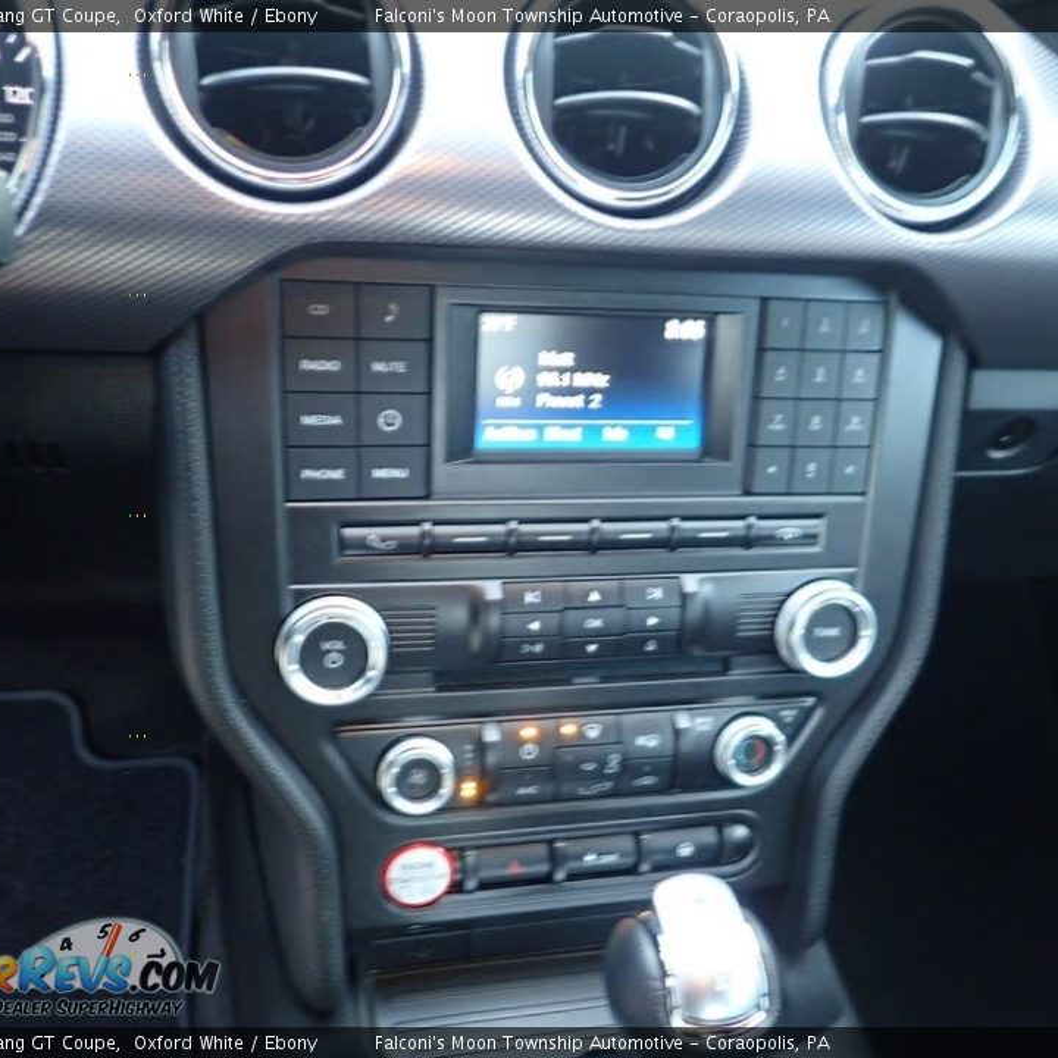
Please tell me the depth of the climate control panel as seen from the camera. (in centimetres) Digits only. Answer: 68.2
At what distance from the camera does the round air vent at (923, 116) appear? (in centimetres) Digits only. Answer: 64.6
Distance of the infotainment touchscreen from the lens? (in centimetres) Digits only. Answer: 64.2
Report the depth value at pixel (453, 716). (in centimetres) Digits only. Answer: 67.5
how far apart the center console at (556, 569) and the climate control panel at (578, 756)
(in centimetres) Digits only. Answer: 8.0
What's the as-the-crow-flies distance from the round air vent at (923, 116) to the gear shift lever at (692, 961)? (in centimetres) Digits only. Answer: 32.5
